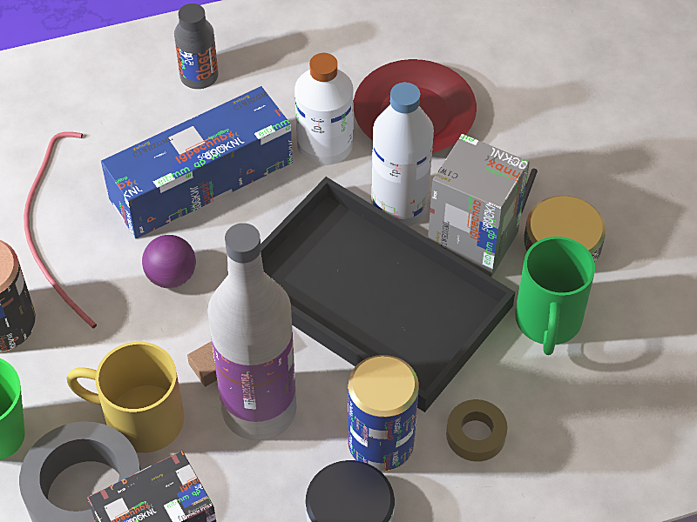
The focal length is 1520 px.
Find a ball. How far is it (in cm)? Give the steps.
Location: (168, 261)
Endpoints: (142, 261), (195, 261)
Size in the image = 195 - 142 = 53 px
Actual size ≈ 5.5 cm
Depth = focal length × actual size / size in the image = 1520 × 5.5 / 53 = 157.7 cm
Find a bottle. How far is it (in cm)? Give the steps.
Location: (253, 342)
Endpoints: (211, 334), (292, 329)
Size in the image = √((292 - 211)² + (334 - 329)²) = 81 px
Actual size ≈ 7.4 cm
Depth = focal length × actual size / size in the image = 1520 × 7.4 / 81 = 138.9 cm
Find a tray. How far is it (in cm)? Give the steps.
Location: (381, 288)
Endpoints: (278, 225), (473, 354)
Size in the image = √((473 - 278)² + (354 - 225)²) = 234 px
Actual size ≈ 25.4 cm
Depth = focal length × actual size / size in the image = 1520 × 25.4 / 234 = 165.0 cm
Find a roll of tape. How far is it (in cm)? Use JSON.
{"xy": [66, 454], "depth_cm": 148.0}
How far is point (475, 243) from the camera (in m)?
1.59
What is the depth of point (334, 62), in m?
1.62
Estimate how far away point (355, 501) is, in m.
1.44
